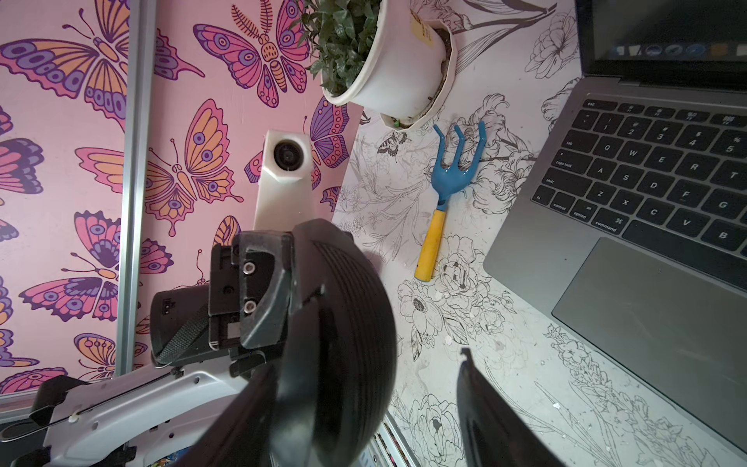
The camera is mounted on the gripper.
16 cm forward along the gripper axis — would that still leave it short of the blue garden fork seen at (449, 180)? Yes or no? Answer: yes
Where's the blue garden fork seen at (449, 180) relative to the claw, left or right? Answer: right
